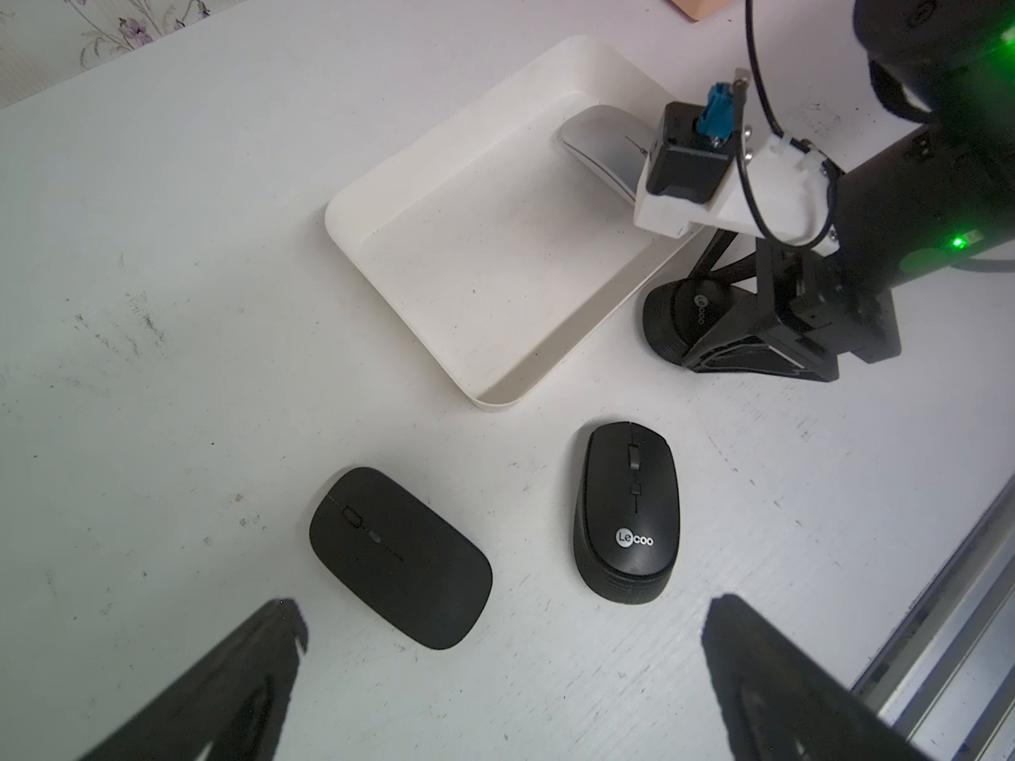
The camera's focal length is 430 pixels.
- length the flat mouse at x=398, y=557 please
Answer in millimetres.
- about 110 mm
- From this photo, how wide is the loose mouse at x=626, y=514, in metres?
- about 0.060 m
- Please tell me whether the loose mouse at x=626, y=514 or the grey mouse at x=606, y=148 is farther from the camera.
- the grey mouse
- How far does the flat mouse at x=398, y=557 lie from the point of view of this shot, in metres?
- about 0.241 m
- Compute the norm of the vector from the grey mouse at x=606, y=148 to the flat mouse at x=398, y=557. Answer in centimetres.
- about 33.3 cm
